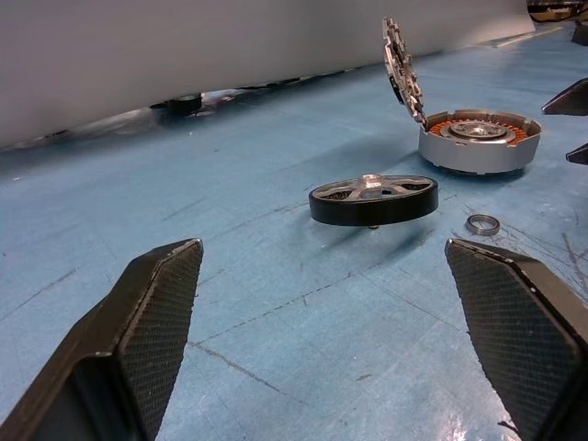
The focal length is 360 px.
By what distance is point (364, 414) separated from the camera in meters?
0.137

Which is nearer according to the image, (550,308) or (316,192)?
(550,308)

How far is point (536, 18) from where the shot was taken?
0.887 meters

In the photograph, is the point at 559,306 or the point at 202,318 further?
the point at 202,318

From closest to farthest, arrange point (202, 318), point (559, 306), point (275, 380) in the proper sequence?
1. point (559, 306)
2. point (275, 380)
3. point (202, 318)

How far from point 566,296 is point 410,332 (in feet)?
0.348

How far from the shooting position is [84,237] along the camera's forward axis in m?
0.265

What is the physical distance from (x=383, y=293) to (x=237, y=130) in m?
0.324

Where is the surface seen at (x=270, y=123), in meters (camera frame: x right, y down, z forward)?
(-0.032, -0.129, 0.459)

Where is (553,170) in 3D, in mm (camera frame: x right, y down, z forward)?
(209, -44, 291)

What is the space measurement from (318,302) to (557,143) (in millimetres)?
295

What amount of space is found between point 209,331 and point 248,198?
0.135 metres

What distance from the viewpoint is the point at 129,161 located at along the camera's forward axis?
39.4 cm

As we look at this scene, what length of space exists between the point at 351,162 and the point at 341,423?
24.3 centimetres

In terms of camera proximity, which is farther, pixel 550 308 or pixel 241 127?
pixel 241 127

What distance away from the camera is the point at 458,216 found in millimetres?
246

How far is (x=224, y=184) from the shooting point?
12.60 inches

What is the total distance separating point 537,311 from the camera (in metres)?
0.068

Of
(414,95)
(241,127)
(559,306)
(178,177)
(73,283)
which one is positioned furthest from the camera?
(241,127)

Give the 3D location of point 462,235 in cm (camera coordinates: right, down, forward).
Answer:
(10.5, 0.7, 22.8)

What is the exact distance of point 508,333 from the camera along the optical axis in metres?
0.078

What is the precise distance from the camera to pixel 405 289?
19.1 cm

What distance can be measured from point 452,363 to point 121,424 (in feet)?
0.439
